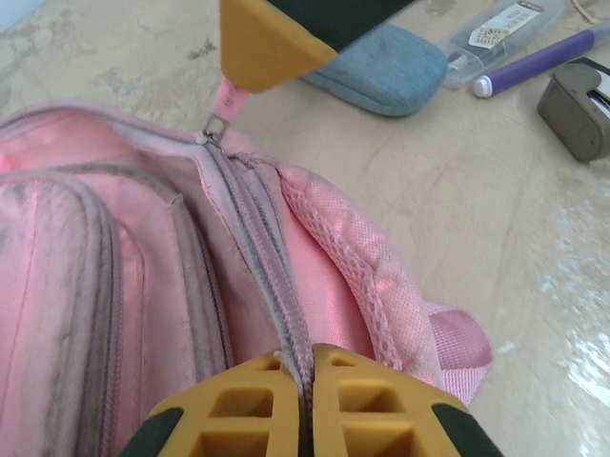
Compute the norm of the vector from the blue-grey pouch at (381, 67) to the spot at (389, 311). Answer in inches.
8.0 in

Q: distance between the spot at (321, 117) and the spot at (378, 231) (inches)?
7.4 in

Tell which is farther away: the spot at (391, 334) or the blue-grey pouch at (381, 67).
The blue-grey pouch at (381, 67)

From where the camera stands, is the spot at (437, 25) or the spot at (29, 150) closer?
The spot at (29, 150)

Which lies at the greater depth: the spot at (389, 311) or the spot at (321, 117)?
The spot at (321, 117)

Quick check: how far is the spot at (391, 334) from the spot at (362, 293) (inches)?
0.5 in

